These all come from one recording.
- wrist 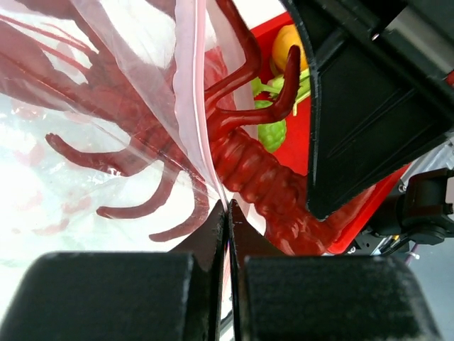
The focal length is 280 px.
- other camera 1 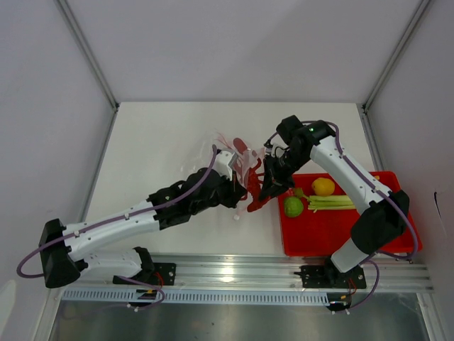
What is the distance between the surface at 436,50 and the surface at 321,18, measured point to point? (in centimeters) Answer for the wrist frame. ~4.7cm
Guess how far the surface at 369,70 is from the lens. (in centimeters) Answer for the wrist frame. ~12.4cm
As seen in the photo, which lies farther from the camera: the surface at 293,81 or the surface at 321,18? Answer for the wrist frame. the surface at 293,81
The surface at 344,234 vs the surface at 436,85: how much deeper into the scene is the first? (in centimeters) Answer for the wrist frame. ~23.6cm
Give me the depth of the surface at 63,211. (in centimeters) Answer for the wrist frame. ~28.7cm
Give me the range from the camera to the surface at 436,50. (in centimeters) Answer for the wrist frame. ~10.4cm
